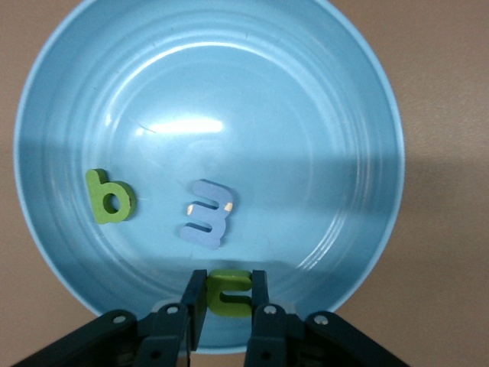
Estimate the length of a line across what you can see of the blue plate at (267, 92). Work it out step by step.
True size ≈ 19.8 cm
Edges: (14, 159), (404, 159)
Size in pixels = 404 - 14 = 390 px
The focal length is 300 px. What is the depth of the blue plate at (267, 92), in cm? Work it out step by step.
Distance from the camera = focal length · true size / size in pixels = 300 · 19.8 / 390 = 15.2 cm
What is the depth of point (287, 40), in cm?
15.3
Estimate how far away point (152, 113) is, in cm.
16.9
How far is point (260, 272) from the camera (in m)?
0.16
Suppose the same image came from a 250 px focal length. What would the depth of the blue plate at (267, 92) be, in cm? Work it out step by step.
Distance from the camera = focal length · true size / size in pixels = 250 · 19.8 / 390 = 12.7 cm
